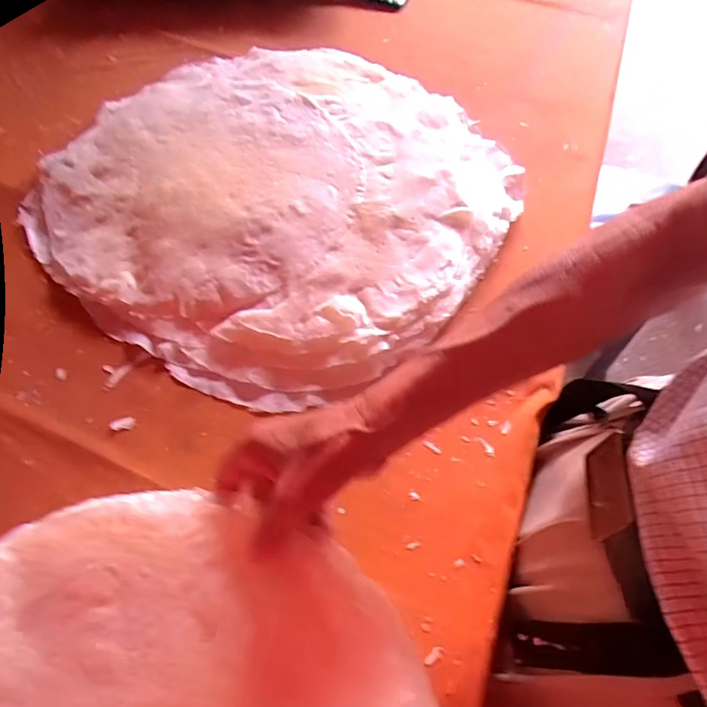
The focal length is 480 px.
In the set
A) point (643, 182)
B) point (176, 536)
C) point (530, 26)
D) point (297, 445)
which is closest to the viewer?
point (297, 445)

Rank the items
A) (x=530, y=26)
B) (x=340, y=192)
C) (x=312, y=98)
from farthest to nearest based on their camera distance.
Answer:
(x=530, y=26)
(x=312, y=98)
(x=340, y=192)

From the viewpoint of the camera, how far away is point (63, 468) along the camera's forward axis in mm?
425

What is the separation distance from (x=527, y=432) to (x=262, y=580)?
0.27 meters

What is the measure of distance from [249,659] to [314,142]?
0.54 metres

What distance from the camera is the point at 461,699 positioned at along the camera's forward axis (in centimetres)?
34.6

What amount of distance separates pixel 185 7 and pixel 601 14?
817 millimetres

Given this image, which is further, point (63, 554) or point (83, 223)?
point (83, 223)

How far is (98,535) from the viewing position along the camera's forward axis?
1.061ft

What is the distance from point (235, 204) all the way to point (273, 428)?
1.045 ft

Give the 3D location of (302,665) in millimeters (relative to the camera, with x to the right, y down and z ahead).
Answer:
(-31, 189, 291)

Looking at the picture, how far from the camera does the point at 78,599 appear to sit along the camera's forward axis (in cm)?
31.2

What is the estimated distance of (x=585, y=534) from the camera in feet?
1.07

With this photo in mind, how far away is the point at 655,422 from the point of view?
11.50 inches

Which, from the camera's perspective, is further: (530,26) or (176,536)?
(530,26)

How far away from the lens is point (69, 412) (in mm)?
456

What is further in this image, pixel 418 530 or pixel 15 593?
pixel 418 530

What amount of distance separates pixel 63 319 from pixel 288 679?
0.42 m

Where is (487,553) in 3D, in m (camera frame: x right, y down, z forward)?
(0.110, 0.165, 0.398)

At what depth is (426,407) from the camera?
12.27 inches

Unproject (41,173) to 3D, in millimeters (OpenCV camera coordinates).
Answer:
(-390, -225, 598)

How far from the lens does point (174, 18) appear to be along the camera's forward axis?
2.862ft

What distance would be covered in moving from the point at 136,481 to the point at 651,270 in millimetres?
426
